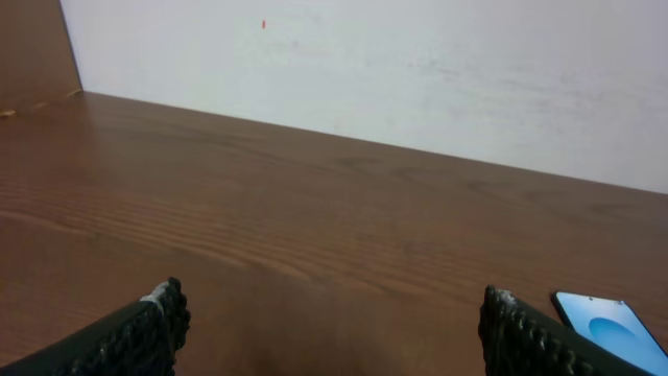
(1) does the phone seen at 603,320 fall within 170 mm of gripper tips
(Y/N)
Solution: N.
